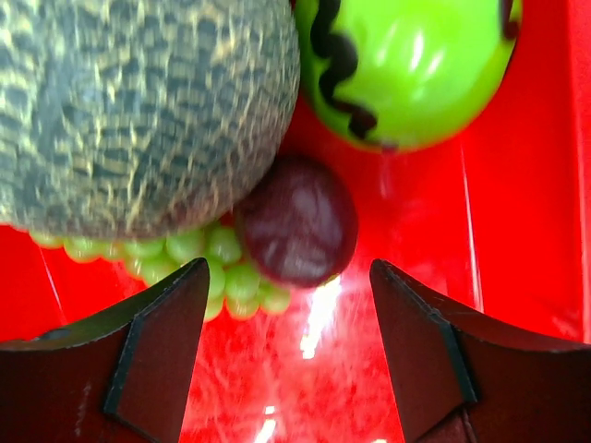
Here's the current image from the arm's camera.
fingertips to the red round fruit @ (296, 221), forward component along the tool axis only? about 1.7 cm
